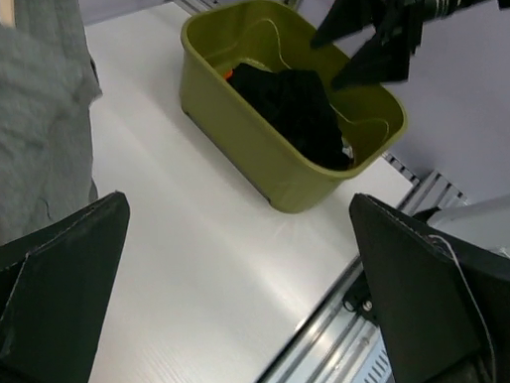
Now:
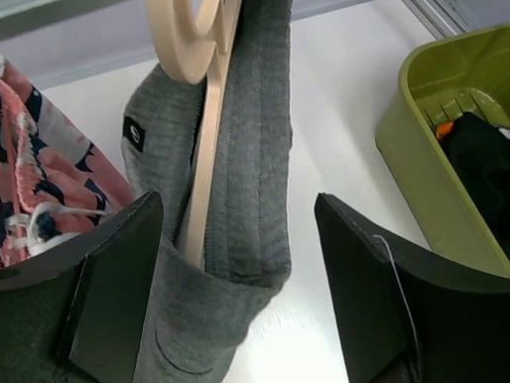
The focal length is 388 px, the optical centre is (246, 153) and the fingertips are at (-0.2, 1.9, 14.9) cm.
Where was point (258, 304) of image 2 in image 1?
[75, 66]
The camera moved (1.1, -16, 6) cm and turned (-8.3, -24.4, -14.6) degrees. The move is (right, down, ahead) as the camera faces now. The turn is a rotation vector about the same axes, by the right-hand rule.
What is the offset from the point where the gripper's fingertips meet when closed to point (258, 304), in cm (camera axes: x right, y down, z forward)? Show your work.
In image 1: (75, 66)
Lens distortion: small
Without the rotation = (75, 66) rotated by (8.3, 24.4, 14.6) degrees = (278, -6)
Shift in y = -6 − 304 = -310 px
Pixels from centre = -6 − 153 = -159 px
Depth = (focal length × move down − pixels from centre × move ahead) / shift = (388 × (-16) − (-159) × 6) / (-310) = (-6208 − (-954)) / (-310) = -5254 / (-310) = 16.9 cm
Right of the camera = (x − centre x) × depth / focal length = (258 − 246) × 16.9 / 388 = 0.5 cm
Down from the camera = (y − centre y) × depth / focal length = (304 − 153) × 16.9 / 388 = 6.6 cm
From the fingertips = (right, down, depth) − fingertips = (0.5, 6.6, 16.9) − (-0.2, 1.9, 14.9) = (0.7, 4.7, 2.0) cm
Is that point where the fingertips would close? no
